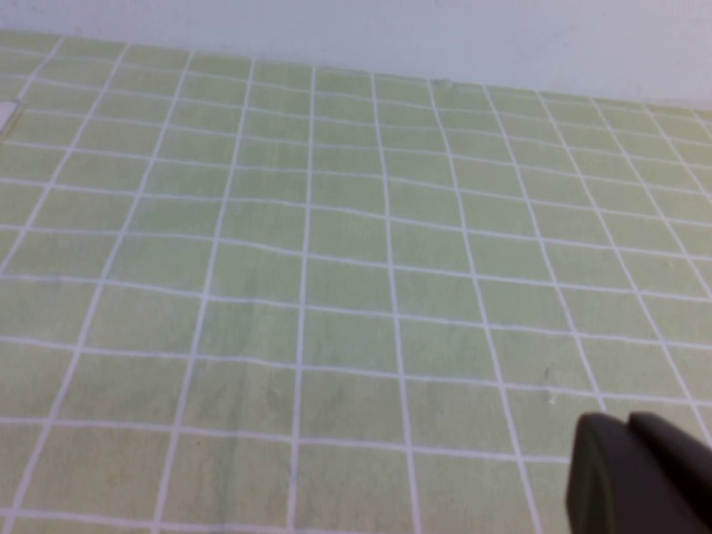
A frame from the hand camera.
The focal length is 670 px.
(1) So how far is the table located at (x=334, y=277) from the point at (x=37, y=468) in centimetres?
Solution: 17.7
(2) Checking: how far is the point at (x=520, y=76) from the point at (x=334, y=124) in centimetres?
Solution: 18.2
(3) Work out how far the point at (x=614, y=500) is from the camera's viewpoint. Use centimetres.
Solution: 8.8
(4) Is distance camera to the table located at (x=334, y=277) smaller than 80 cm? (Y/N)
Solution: Y
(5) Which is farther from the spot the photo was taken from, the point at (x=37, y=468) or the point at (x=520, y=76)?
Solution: point at (x=520, y=76)
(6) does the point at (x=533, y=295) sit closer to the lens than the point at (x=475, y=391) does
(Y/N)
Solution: N
